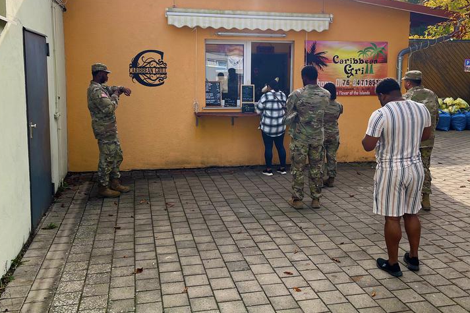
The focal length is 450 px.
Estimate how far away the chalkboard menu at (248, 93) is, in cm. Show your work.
Edge pixels: (247, 84), (247, 102)
Actual size ~ 34.0 cm
Size in the image = 102 - 84 = 18 px
Distance = focal length * actual size / size in the image = 450 * 34.0 / 18 = 850.0 cm
